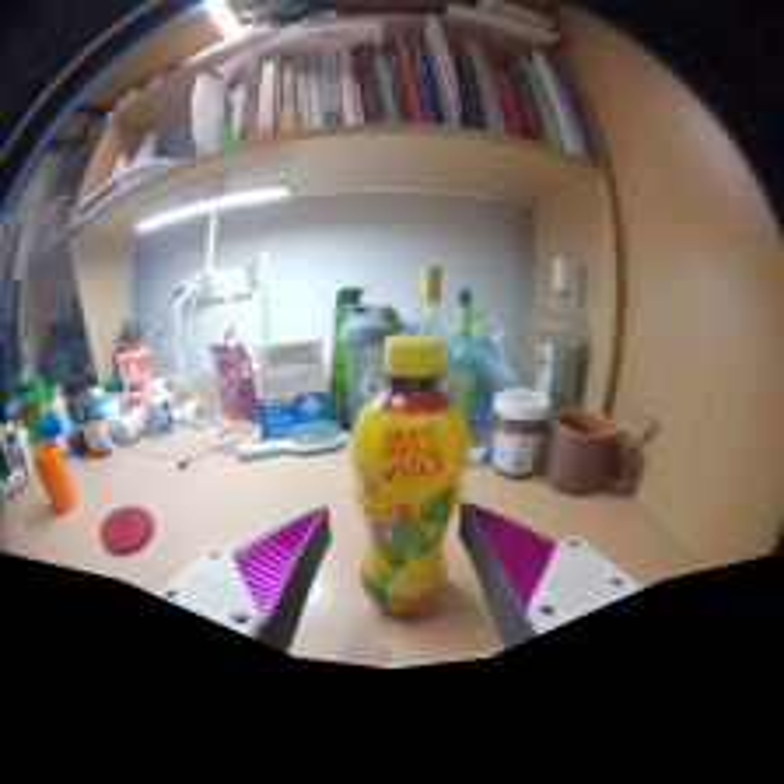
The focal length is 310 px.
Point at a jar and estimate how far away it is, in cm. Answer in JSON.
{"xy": [519, 425], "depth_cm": 37.0}
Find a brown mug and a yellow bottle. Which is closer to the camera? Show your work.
Brown mug: at (582, 460), depth ≈ 31.7 cm
Yellow bottle: at (411, 442), depth ≈ 13.8 cm
Depths: 13.8 < 31.7
Answer: yellow bottle
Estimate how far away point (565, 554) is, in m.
0.084
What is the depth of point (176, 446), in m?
0.444
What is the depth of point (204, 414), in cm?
53.2
